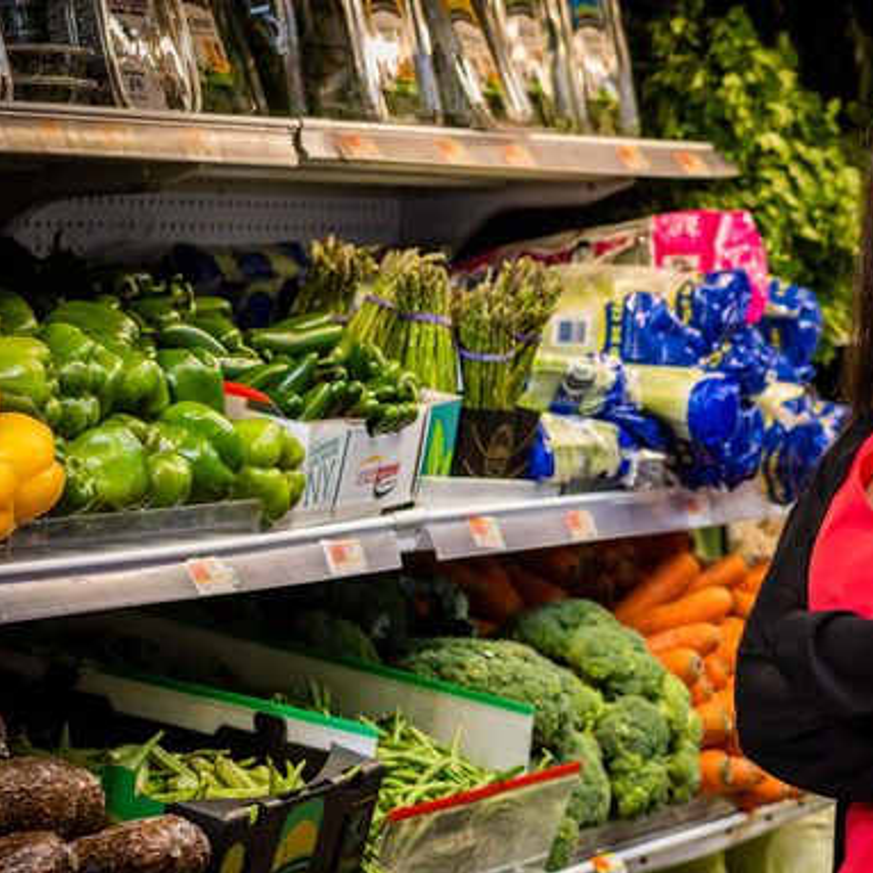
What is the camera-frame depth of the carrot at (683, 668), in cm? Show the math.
Opposite edges: (656, 652), (694, 682)
Physical size across the view ≈ 8.9 cm
Size in the image = √((694 − 656)² + (682 − 652)²) = 48 px
Focal length ≈ 1860 px
Distance = focal length × physical size ÷ size in the image = 1860 × 8.9 ÷ 48 = 344.9 cm
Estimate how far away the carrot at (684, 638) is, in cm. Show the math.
Opposite edges: (646, 638), (722, 637)
Physical size across the view ≈ 14.2 cm
Size in the image = √((722 − 646)² + (638 − 637)²) = 76 px
Distance = focal length × physical size ÷ size in the image = 1860 × 14.2 ÷ 76 = 347.5 cm
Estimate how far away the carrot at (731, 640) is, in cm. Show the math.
Opposite edges: (739, 617), (726, 671)
Physical size across the view ≈ 10.8 cm
Size in the image = √((739 − 726)² + (671 − 617)²) = 56 px
Distance = focal length × physical size ÷ size in the image = 1860 × 10.8 ÷ 56 = 358.7 cm
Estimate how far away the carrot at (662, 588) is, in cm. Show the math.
Opposite edges: (623, 623), (695, 555)
Physical size across the view ≈ 19.2 cm
Size in the image = √((695 − 623)² + (623 − 555)²) = 99 px
Distance = focal length × physical size ÷ size in the image = 1860 × 19.2 ÷ 99 = 360.7 cm
